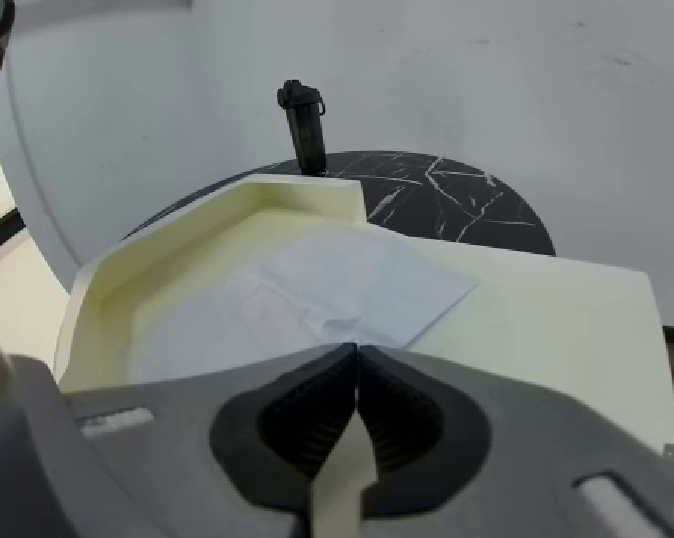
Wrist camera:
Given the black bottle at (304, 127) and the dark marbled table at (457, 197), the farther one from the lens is the black bottle.
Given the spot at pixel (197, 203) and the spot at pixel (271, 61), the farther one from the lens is the spot at pixel (271, 61).
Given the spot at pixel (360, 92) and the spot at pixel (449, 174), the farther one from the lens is the spot at pixel (360, 92).
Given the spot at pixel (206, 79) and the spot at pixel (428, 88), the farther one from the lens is the spot at pixel (206, 79).
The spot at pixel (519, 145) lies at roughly 47.3 centimeters from the camera.
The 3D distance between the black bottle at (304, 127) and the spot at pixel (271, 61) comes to 56.7 centimeters.
